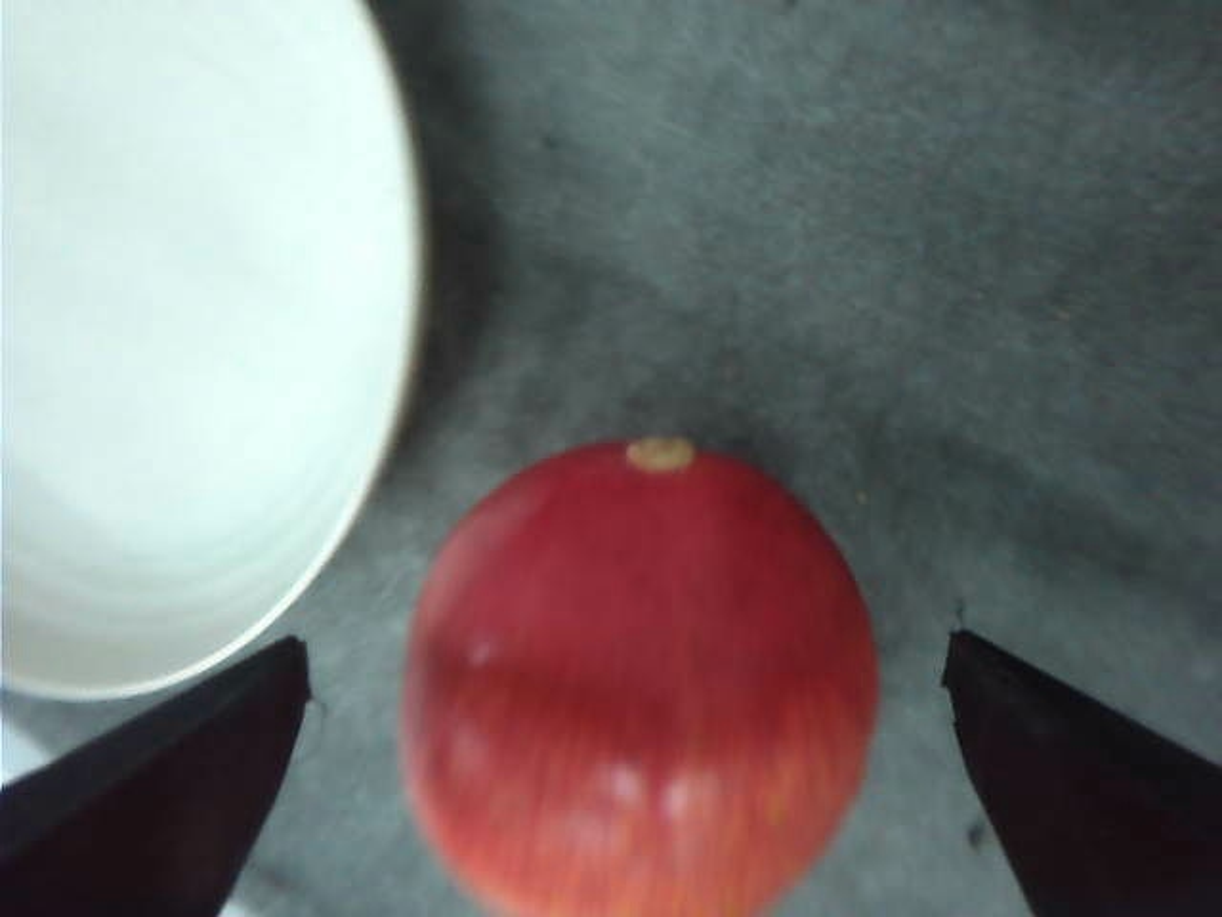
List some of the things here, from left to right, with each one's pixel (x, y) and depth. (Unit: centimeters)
white bowl: [212, 253]; 21.0 cm
red apple: [640, 681]; 10.5 cm

